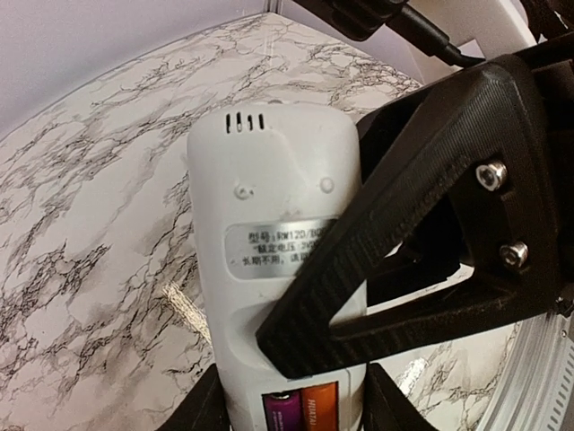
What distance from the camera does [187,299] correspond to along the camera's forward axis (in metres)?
0.246

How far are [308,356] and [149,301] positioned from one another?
0.221 m

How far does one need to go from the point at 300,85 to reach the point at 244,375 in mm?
438

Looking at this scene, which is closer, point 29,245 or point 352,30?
point 352,30

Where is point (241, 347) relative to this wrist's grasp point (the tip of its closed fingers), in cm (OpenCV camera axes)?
(-1.4, -2.2, -2.3)

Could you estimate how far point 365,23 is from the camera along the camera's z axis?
74 millimetres

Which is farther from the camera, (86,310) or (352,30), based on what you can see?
(86,310)

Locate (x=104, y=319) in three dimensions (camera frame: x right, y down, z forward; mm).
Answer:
(-167, 86, 224)

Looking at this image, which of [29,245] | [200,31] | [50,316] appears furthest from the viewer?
[200,31]

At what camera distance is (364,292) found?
0.072m

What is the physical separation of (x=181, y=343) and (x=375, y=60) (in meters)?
0.567

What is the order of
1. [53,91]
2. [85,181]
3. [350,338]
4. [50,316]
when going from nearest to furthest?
1. [350,338]
2. [50,316]
3. [85,181]
4. [53,91]

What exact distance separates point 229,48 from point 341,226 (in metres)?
0.535

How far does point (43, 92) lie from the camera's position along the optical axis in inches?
14.29

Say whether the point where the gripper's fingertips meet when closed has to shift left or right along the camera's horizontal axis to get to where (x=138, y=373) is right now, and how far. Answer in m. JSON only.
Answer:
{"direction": "left", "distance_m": 0.127}

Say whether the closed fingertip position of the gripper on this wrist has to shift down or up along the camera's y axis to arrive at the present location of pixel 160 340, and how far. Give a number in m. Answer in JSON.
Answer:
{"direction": "down", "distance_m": 0.046}

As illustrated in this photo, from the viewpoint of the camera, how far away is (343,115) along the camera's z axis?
0.233ft

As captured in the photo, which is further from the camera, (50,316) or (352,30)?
(50,316)

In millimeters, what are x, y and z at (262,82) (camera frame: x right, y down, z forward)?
(-46, -211, 425)

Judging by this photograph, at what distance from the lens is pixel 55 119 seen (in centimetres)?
34.7

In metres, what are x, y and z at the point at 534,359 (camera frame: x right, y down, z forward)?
(0.272, 0.155, 0.241)

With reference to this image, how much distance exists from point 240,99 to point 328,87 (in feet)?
0.459

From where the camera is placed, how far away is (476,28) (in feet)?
0.212

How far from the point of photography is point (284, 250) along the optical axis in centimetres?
6.6

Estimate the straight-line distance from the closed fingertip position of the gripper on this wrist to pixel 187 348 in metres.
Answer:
0.165

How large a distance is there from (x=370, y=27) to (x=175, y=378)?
0.255 metres

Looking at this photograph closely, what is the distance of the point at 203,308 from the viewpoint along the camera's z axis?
244 millimetres
